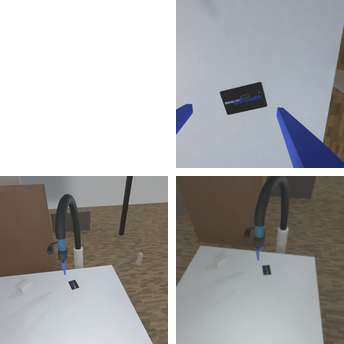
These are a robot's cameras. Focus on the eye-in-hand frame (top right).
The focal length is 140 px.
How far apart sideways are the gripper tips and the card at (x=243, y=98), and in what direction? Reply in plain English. 0.3 centimetres right, roughly.
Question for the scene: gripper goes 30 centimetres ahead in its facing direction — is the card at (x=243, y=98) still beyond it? No.
